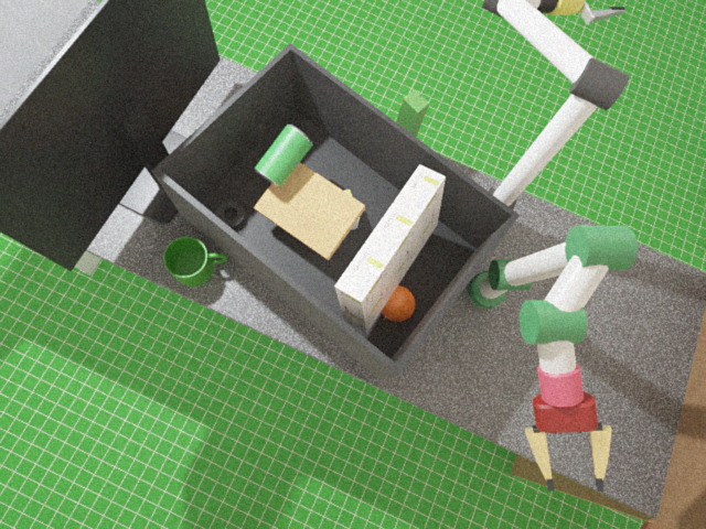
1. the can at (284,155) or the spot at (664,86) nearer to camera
The can at (284,155).
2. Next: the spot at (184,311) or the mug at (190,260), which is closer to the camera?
The mug at (190,260).
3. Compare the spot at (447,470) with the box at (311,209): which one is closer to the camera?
The box at (311,209).
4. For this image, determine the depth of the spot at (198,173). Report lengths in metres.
1.056 m.
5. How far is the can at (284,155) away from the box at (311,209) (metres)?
0.128 m.
